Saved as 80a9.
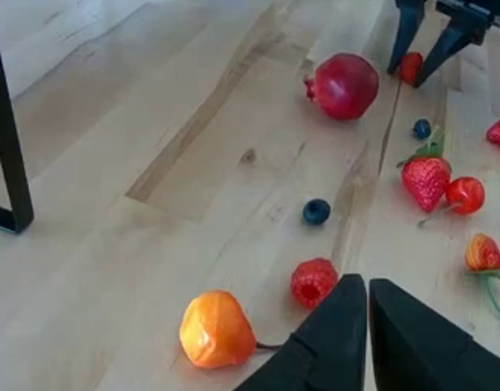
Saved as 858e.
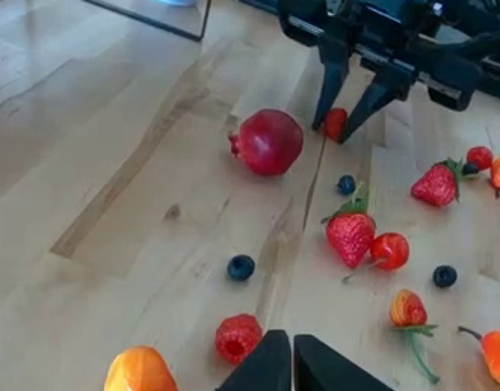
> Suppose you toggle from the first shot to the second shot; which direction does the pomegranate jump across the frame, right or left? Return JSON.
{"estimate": "left"}
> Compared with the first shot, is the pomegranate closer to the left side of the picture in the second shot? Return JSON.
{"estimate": "yes"}
